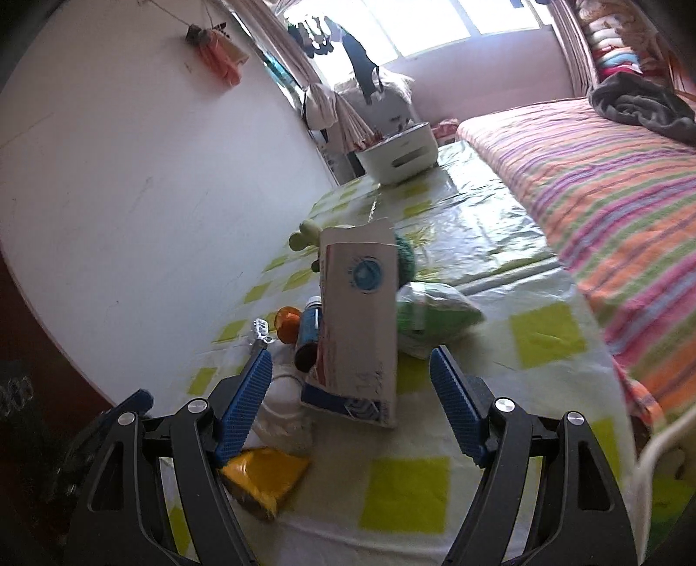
The 3D distance between pixel 468,115 and pixel 354,259 comes to 252.9 cm.
Measured from the camera, pixel 468,115 is 189.1 cm away.
Judging by eye, pixel 354,259 is 17.2 cm from the camera.
Straight-line distance, pixel 385,176 to pixel 124,251: 68.2 cm.
Pixel 124,251 has a depth from the camera of 47.3 cm.
Between pixel 324,143 and pixel 303,78, the more distant from the lens is pixel 324,143.
In this image, the depth of pixel 235,184 is roughly 84.2 cm.
